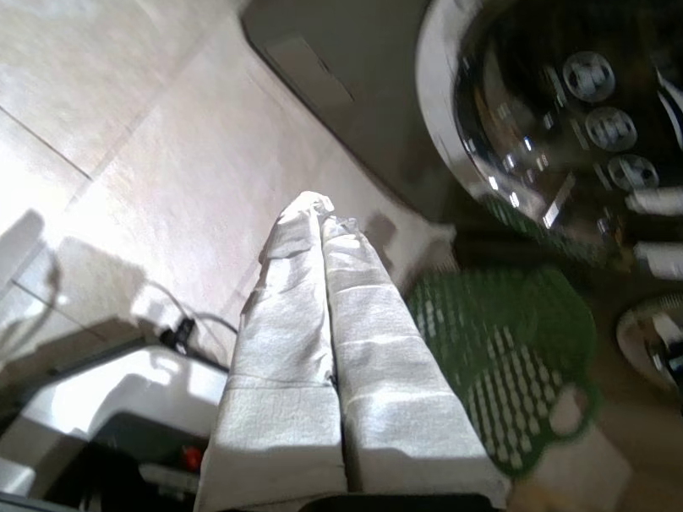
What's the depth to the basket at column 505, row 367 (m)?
about 1.31 m
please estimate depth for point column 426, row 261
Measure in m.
about 1.35 m
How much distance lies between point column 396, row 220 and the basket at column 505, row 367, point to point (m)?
about 0.42 m
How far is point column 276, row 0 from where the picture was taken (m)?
about 0.91 m
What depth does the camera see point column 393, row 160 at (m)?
about 1.13 m
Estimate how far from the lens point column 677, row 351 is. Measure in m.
about 1.19 m
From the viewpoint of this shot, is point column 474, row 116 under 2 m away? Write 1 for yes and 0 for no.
1
